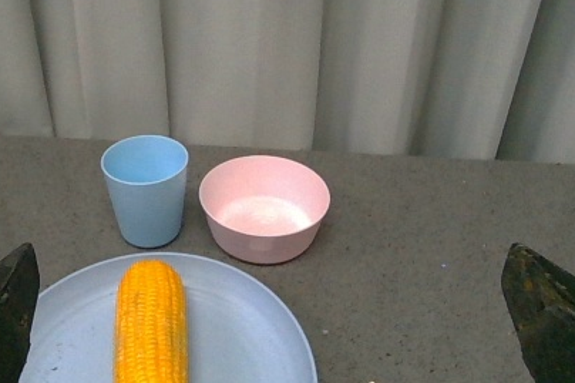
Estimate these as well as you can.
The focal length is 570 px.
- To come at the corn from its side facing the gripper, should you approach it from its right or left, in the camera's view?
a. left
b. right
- b
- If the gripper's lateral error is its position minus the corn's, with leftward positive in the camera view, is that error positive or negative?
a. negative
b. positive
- a
